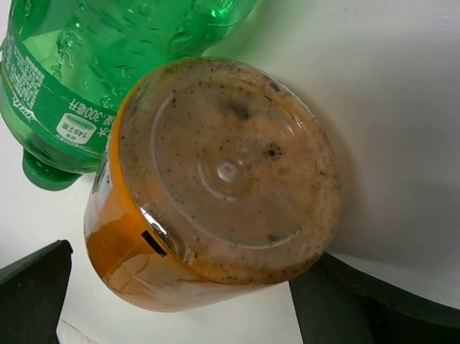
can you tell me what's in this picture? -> a round container with a clear, speckled base and an orange side sits next to a green plastic bottle on a pale surface, with dark gripper fingers at the bottom edge.
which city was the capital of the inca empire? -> cusco, in modern peru
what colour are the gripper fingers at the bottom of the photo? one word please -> black
How far must the fingertips go to be at the green bottle at (114, 45) (cm)? Just the number. -> 8.0
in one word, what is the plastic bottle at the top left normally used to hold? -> drinks
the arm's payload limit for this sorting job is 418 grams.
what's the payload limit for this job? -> the payload limit is 418 grams.
